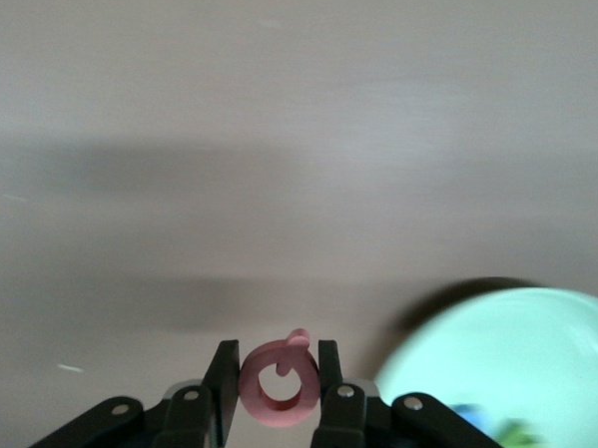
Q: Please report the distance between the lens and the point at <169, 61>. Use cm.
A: 21.9 centimetres
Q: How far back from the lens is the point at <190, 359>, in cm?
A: 25.2 centimetres
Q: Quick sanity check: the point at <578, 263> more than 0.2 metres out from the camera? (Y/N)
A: Y
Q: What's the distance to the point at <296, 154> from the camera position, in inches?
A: 9.2 inches
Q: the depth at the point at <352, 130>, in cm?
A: 23.4 centimetres
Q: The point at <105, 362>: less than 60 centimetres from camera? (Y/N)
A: Y
